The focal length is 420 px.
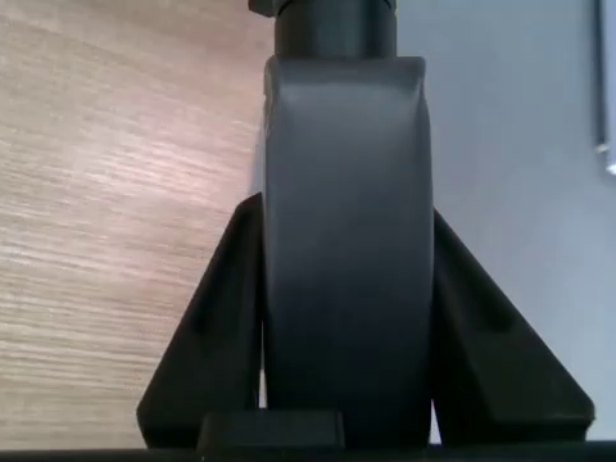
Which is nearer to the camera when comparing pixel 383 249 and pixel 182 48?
pixel 383 249

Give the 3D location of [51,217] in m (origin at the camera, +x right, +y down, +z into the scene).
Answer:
(-0.146, -0.008, 0.232)

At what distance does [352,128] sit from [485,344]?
4.9 centimetres

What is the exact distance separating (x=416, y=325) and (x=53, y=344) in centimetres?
21.7

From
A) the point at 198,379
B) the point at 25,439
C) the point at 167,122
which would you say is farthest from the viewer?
the point at 167,122

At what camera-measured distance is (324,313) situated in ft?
0.287

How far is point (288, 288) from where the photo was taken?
0.087 meters

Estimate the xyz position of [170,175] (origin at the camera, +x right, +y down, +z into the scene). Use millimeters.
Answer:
(-87, -35, 260)

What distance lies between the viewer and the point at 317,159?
0.085 metres

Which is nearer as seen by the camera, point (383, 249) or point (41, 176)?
point (383, 249)

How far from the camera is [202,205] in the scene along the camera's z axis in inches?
10.43

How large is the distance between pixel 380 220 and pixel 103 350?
0.210 meters

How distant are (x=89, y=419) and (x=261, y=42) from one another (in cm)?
26.2

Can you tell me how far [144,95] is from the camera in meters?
0.260

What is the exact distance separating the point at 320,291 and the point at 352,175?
25mm

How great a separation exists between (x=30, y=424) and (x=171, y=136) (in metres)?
0.180

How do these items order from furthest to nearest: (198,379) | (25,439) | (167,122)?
(167,122), (25,439), (198,379)

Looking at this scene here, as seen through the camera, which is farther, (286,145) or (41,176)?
(41,176)

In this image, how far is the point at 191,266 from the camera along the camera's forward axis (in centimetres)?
25.8

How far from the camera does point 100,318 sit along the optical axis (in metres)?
0.235

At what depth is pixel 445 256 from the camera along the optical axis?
3.99 inches

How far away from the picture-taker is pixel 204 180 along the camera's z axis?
0.268 m

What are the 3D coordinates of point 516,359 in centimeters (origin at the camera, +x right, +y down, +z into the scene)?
(3.8, 2.4, 7.8)
